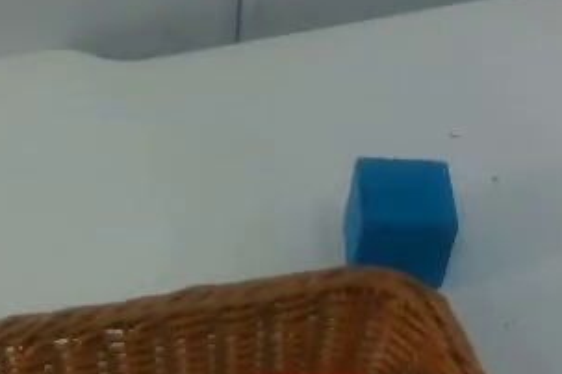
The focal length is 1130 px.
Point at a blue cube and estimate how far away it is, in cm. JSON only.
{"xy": [399, 213], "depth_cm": 58.0}
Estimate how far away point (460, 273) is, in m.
0.618
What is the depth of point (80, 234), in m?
0.638
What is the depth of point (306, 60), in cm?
75.5
